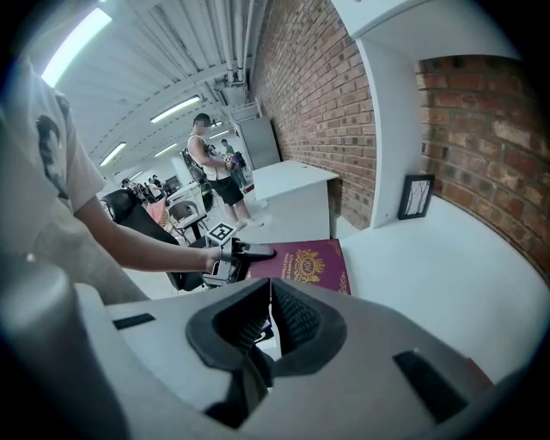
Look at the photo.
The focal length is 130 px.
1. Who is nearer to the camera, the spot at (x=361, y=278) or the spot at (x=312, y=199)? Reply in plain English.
Between the spot at (x=361, y=278) and the spot at (x=312, y=199), the lens is nearest to the spot at (x=361, y=278).
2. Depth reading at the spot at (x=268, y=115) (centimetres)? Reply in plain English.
The distance from the camera to the spot at (x=268, y=115) is 199.0 centimetres.
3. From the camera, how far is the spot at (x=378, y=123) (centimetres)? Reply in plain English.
The spot at (x=378, y=123) lies at roughly 20.2 centimetres from the camera.
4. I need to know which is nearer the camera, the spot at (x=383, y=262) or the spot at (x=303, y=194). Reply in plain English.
Of the spot at (x=383, y=262) and the spot at (x=303, y=194), the lower depth value goes to the spot at (x=383, y=262).
